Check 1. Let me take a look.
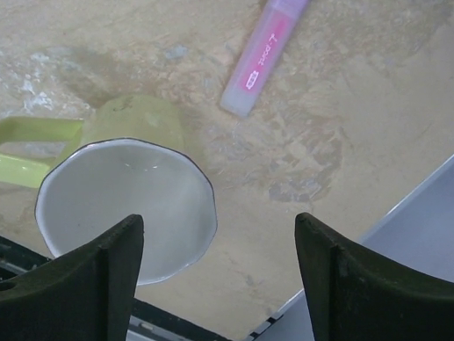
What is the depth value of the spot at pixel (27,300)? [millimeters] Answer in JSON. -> {"estimate_mm": 59}
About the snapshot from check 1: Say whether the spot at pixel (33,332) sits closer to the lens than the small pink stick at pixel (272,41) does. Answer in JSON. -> {"estimate": true}
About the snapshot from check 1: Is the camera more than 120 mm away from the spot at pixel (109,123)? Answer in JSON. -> {"estimate": true}
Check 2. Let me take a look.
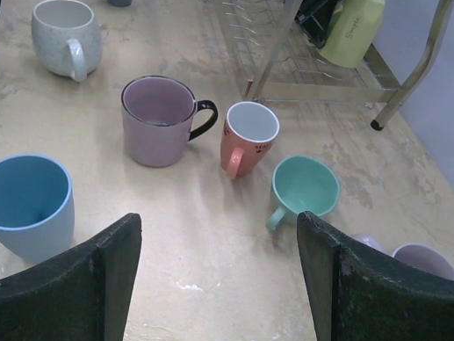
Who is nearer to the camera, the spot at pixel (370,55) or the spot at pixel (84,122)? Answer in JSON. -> {"estimate": "spot at pixel (84,122)"}
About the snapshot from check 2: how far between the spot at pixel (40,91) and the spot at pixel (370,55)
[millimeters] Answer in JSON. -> {"estimate_mm": 577}
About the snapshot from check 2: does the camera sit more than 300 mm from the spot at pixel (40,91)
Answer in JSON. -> {"estimate": true}
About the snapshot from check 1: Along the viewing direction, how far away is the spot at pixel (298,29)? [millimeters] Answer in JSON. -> {"estimate_mm": 244}
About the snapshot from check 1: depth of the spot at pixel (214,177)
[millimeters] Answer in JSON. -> {"estimate_mm": 287}
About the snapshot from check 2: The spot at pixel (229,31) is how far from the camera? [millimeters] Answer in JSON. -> {"estimate_mm": 681}
